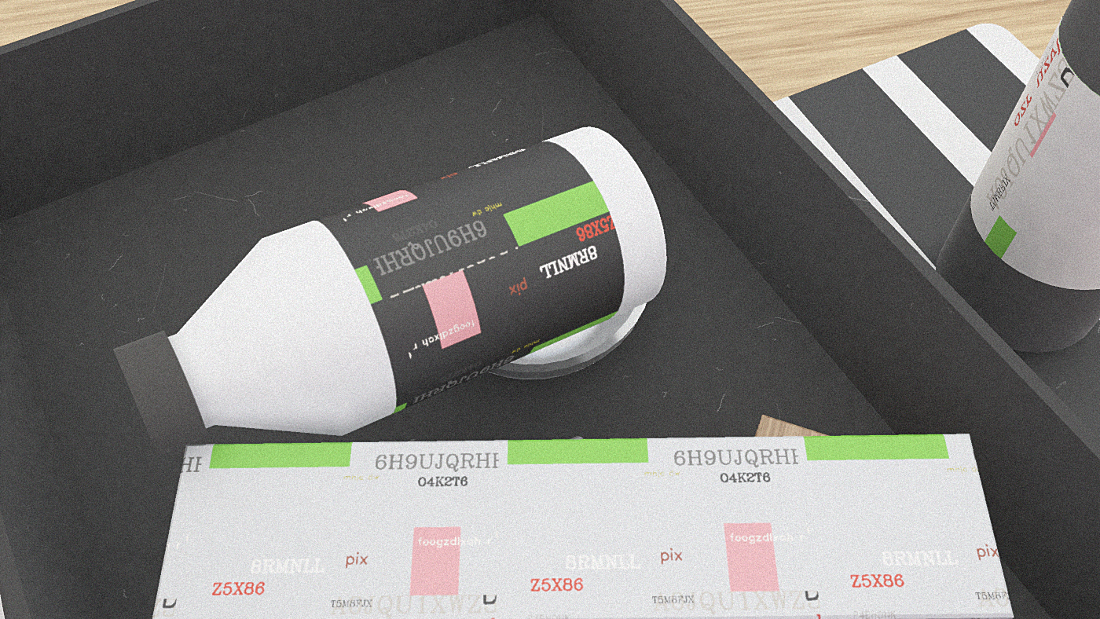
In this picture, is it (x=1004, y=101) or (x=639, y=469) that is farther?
(x=1004, y=101)

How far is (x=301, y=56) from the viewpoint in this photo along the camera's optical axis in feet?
1.37

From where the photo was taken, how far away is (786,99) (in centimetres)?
43.9

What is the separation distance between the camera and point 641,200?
0.29 metres

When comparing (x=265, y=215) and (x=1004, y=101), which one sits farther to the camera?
(x=1004, y=101)

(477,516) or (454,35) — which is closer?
(477,516)

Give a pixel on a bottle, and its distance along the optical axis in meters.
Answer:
[408,295], 0.262 meters

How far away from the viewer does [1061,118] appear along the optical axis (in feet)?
0.96

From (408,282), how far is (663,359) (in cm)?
13.0

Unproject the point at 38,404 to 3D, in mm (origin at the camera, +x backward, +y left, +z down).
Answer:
(-352, 178, 33)

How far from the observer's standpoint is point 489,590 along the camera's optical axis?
24.3cm

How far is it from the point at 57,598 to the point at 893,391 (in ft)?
0.85

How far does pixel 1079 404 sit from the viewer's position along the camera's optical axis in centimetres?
35.6

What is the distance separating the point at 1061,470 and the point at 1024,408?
0.02 meters

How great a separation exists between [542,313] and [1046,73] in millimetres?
165

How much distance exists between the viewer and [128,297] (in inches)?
15.00

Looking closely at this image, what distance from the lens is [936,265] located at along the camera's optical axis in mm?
388

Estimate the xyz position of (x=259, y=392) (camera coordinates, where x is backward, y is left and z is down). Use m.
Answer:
(-0.257, 0.074, 0.021)
